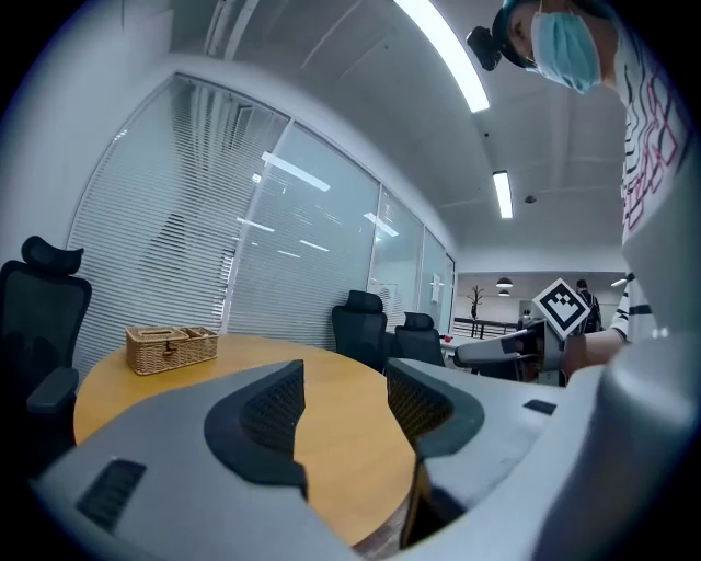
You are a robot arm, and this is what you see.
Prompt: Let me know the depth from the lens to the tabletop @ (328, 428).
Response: 305 millimetres

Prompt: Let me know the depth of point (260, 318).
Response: 955 millimetres

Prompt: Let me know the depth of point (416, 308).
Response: 2281 millimetres

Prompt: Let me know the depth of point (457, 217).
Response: 3418 millimetres

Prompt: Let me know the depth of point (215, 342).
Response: 502 millimetres

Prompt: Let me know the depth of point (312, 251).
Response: 1197 millimetres

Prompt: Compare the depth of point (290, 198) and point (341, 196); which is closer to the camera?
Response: point (290, 198)

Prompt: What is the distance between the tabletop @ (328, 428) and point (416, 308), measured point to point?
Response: 2222 millimetres

